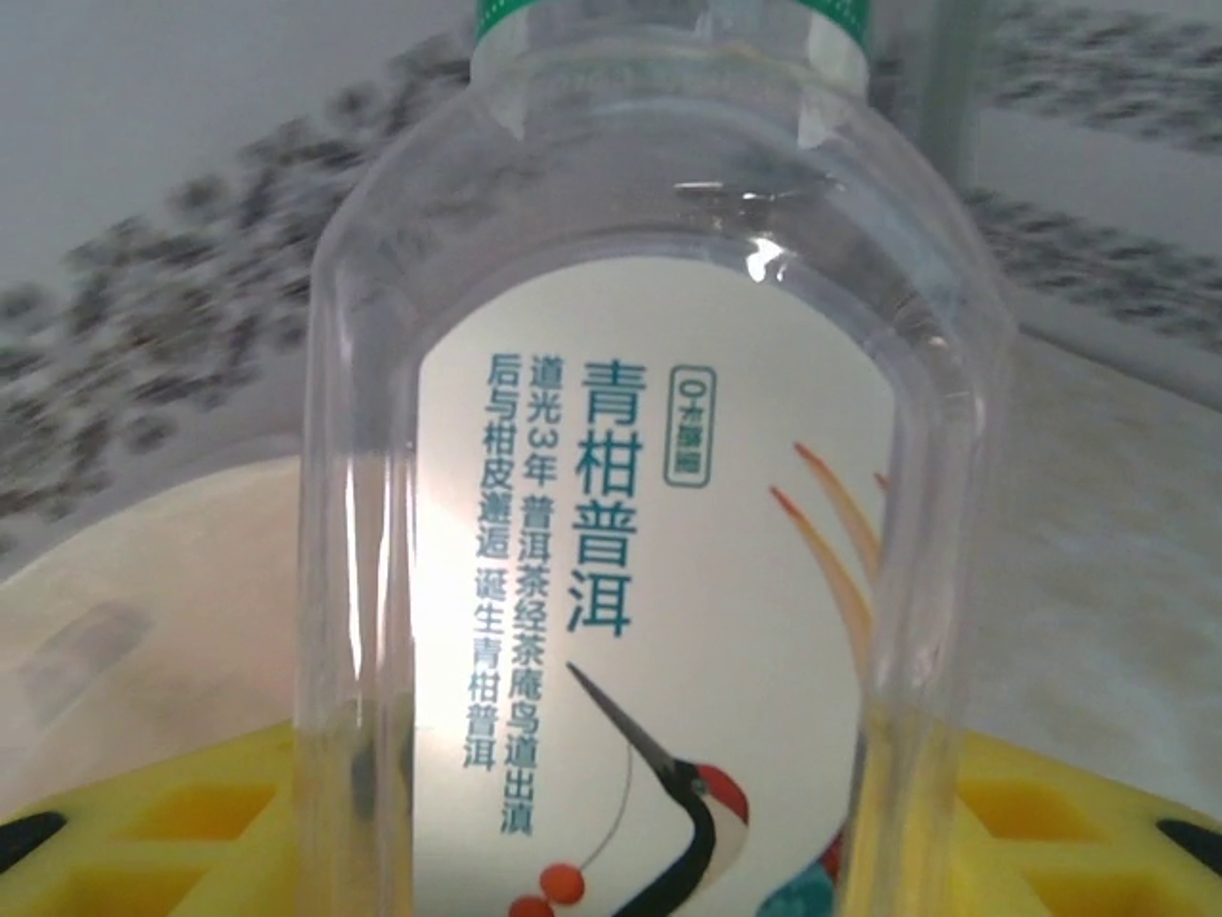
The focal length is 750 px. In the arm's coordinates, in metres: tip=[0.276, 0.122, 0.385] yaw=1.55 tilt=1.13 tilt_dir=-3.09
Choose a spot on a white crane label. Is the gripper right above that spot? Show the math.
White crane label: pixel (650, 574)
Going straight down, the gripper lands at: (604, 739)
Offset right in the image: about 0.009 m
Offset up in the image: about -0.001 m
Image right, in the arm's axes = (cos(yaw), sin(yaw)) = (cos(1.55), sin(1.55)) = (0.021, 1.000)
Image up, in the arm's axes = (-sin(yaw), cos(yaw)) = (-1.000, 0.021)
Move = offset right * image right + offset up * image up = 0.009 * (0.021, 1.000) + (-0.001) * (-1.000, 0.021) = (0.001, 0.009) m
Goal = tip + move = (0.276, 0.122) + (0.001, 0.009) = (0.277, 0.131) m
Length of the move = sqrt(0.001^2 + 0.009^2) = 0.009 m
Lined up (within 0.02 m)? 0.009 < 0.02, so yes
